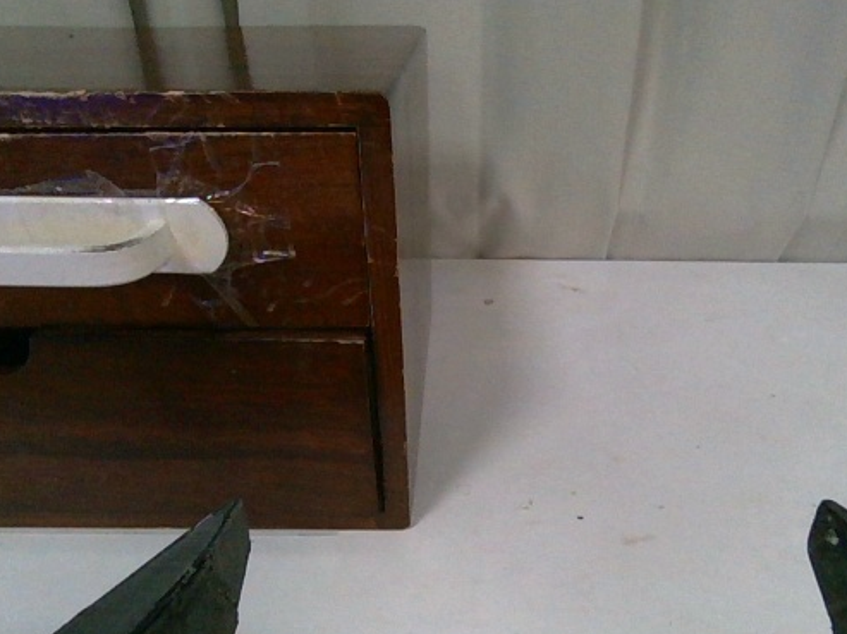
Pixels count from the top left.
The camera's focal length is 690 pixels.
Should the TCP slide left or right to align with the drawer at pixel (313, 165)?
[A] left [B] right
A
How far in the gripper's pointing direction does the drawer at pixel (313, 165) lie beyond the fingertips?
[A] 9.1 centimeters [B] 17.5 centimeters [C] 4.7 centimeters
B
